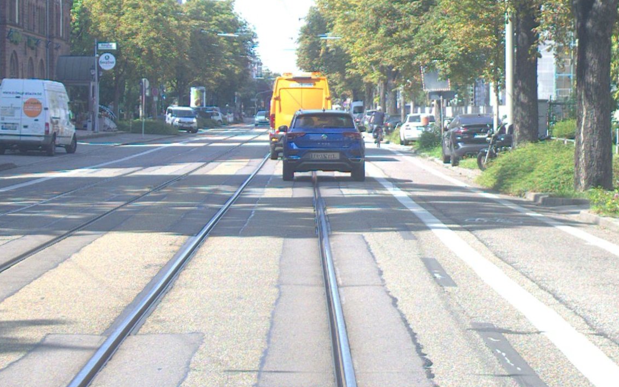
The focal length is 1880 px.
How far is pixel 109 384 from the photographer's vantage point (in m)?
10.2

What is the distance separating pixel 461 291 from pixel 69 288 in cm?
329

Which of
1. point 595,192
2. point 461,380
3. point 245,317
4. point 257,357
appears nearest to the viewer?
point 461,380

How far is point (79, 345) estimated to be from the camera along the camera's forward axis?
38.9ft

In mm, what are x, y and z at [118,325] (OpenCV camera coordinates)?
(-1313, 903, 12951)

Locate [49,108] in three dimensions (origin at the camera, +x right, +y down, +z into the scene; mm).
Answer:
(-8818, -2875, 63591)

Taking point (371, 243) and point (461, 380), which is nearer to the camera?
point (461, 380)

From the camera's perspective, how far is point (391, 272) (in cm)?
1755

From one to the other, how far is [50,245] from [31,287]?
4.69 m

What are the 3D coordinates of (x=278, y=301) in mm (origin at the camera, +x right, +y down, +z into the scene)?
(-246, 838, 14725)

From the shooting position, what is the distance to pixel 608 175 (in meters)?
33.1

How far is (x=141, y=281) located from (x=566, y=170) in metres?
20.4

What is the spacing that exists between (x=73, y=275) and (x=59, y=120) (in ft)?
156

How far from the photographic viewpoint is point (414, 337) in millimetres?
12415

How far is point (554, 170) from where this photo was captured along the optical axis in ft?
118

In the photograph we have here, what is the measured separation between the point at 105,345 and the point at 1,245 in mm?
8490

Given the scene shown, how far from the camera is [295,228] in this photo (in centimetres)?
2374

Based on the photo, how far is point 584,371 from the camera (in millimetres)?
10904

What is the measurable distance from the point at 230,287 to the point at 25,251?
4159 mm

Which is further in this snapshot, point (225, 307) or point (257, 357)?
point (225, 307)

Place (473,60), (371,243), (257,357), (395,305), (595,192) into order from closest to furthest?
(257,357) < (395,305) < (371,243) < (595,192) < (473,60)

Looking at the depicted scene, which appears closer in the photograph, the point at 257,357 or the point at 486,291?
the point at 257,357

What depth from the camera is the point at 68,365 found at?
10.9m
